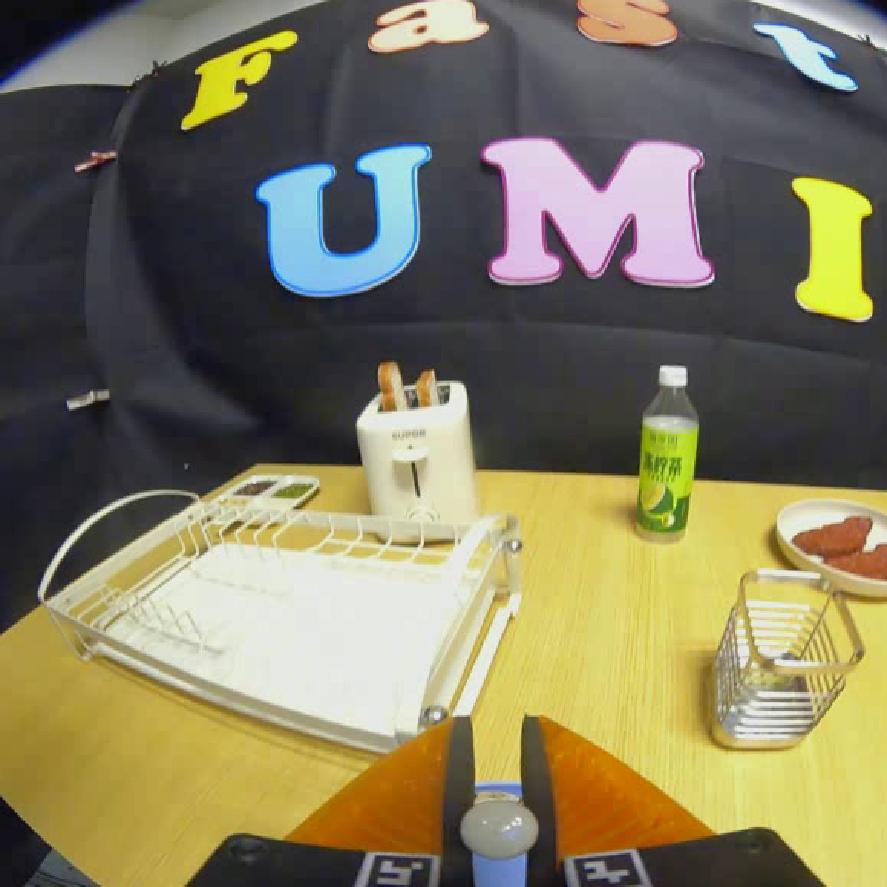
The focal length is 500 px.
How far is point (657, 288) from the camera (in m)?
0.654
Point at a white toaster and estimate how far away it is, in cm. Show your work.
Position in the image: (418, 454)
Opposite edges: (362, 464), (473, 451)
Size in the image = √((473 − 362)² + (464 − 451)²) = 112 px
Actual size ≈ 11.8 cm
Depth = focal length × actual size ÷ size in the image = 500 × 11.8 ÷ 112 = 52.7 cm
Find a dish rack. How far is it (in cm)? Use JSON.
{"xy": [302, 615], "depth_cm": 43.5}
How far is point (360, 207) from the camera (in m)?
0.631
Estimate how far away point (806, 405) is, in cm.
71.4
